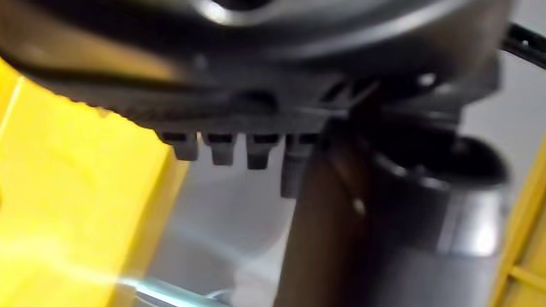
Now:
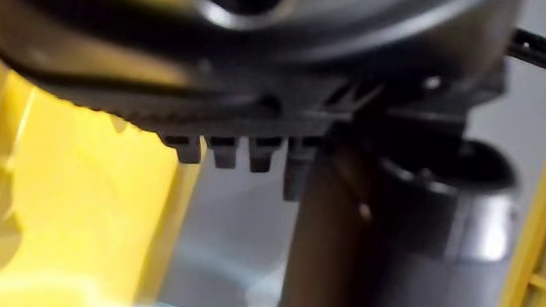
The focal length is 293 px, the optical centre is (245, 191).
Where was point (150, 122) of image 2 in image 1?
on the gripper
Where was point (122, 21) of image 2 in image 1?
on the gripper
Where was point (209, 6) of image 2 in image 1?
moved
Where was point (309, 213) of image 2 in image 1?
on the gripper
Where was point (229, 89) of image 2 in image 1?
on the gripper
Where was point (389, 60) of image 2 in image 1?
on the gripper
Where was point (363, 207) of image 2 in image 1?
on the gripper
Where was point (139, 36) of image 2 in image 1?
on the gripper
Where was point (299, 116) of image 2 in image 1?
on the gripper
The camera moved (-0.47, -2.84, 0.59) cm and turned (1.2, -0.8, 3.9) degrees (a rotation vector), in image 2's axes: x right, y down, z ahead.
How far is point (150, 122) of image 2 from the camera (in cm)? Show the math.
Same point in image 1: it moves with the camera, so can't triangulate
Depth by eye ~ 6.9 cm
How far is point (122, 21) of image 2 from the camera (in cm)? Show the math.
Same point in image 1: it moves with the camera, so can't triangulate
Depth by eye ~ 4.4 cm
